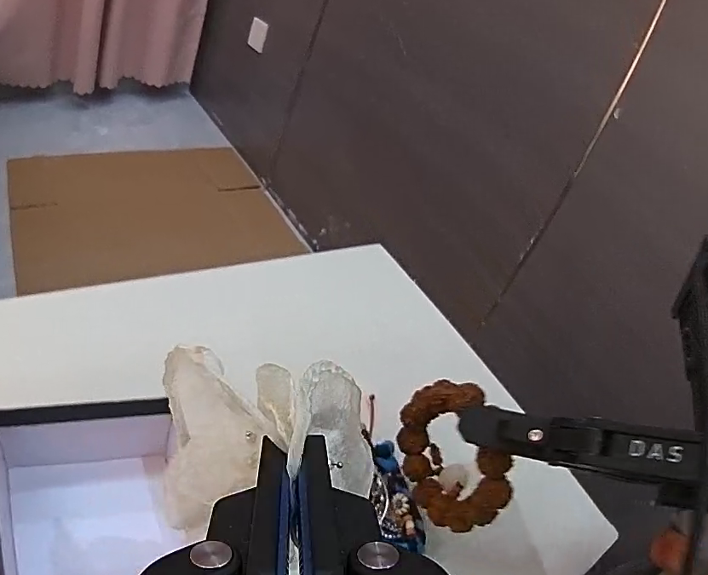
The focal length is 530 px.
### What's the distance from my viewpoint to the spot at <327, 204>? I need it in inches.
47.9

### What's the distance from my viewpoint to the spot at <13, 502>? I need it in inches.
9.0

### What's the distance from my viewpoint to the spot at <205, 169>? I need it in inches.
56.1

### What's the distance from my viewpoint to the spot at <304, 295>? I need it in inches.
17.7

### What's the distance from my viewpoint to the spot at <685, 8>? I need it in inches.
20.6

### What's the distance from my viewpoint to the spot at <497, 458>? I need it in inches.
9.3

